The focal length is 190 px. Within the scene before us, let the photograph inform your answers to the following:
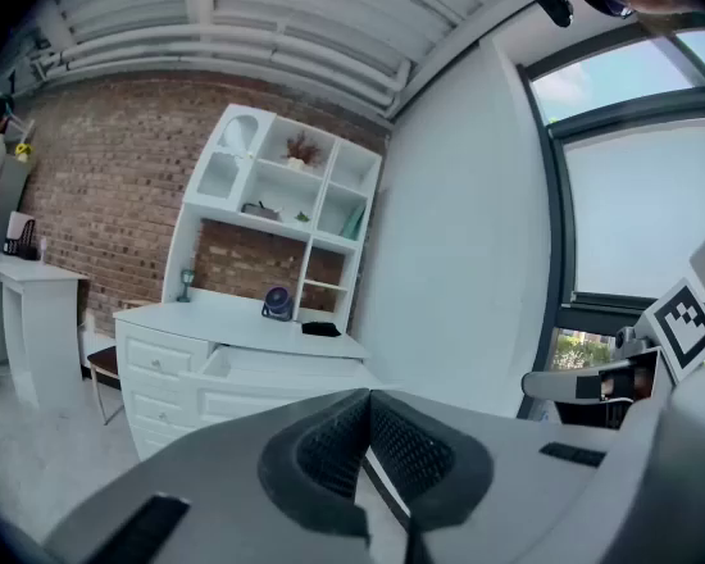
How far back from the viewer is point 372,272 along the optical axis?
4.348 feet

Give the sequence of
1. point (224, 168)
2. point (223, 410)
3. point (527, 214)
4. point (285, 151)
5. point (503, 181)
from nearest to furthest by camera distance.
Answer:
point (223, 410)
point (527, 214)
point (503, 181)
point (224, 168)
point (285, 151)

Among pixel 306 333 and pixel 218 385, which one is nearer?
pixel 218 385

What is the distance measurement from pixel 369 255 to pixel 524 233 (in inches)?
41.51

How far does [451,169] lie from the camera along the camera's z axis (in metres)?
0.791

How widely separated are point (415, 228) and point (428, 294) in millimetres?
379

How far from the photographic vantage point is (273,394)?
0.401 m

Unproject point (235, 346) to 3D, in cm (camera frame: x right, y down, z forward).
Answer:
(-42.2, 22.5, 61.9)

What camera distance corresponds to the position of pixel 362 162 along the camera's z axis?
1239 mm

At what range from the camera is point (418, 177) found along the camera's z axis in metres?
1.048

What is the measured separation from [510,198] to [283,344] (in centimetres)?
95.7

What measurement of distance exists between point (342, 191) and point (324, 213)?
216 millimetres

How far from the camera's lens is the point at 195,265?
41.57 inches

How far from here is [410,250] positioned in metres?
0.971

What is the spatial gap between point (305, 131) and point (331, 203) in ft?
1.599

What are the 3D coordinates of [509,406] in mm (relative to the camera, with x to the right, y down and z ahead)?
(481, 383, 417)

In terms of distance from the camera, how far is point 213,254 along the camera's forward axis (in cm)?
110.0

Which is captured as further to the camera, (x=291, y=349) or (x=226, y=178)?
(x=226, y=178)

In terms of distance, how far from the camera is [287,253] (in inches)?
50.26

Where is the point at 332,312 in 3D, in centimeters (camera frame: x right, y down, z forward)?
(-14.5, 21.7, 138.4)

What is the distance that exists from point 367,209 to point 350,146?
0.432 m

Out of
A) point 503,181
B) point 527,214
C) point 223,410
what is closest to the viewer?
point 223,410
